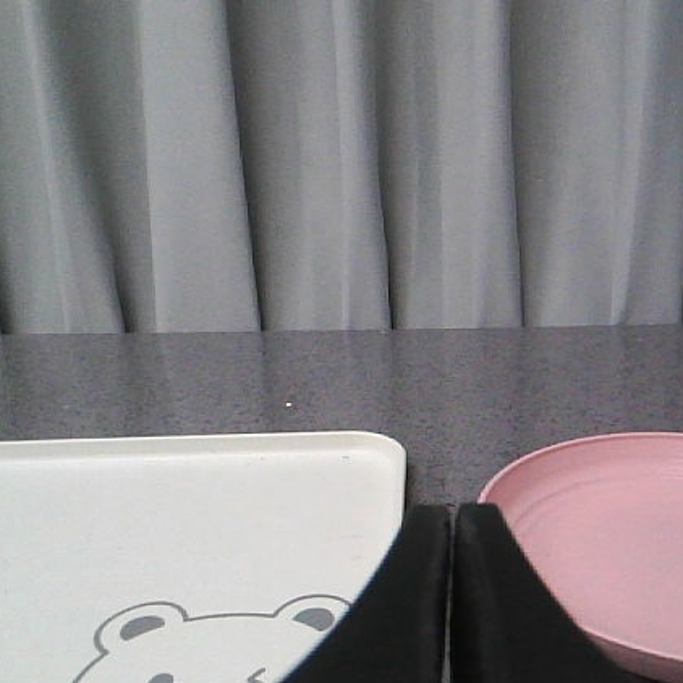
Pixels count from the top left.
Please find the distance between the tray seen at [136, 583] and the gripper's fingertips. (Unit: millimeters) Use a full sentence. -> The tray seen at [136, 583] sits 286 mm from the gripper's fingertips.
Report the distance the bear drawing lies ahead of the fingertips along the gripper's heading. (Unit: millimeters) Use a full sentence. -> The fingertips would come level with the bear drawing after a forward move of 138 mm.
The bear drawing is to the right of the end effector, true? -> no
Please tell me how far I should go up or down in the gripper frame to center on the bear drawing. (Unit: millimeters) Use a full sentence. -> Aligning the fingers with the bear drawing, as seen in the wrist camera, takes a vertical move of 145 mm down.
